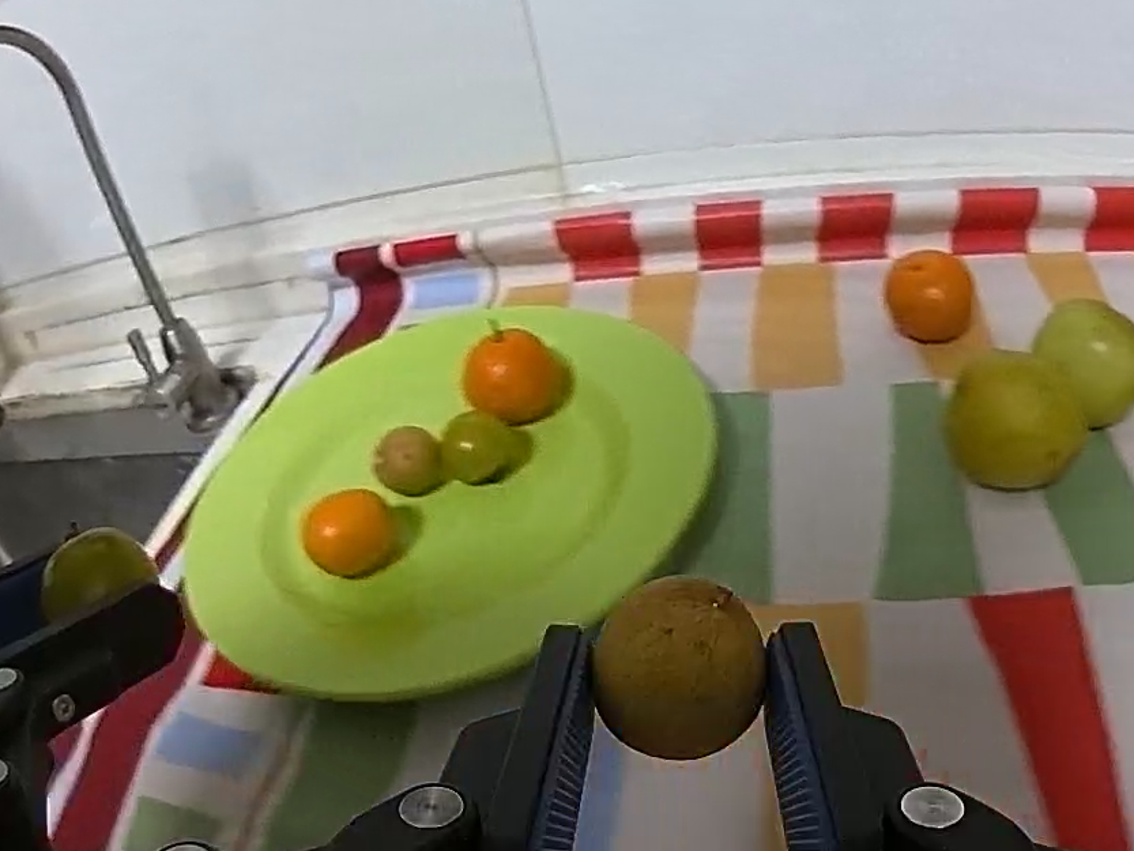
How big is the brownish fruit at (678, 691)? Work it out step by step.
True size: about 2.6 cm
Edges: (678, 576), (678, 760)
Apparent size = 760 - 576 = 184 px
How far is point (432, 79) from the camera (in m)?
0.410
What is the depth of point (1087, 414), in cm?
29.1
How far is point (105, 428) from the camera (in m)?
0.458
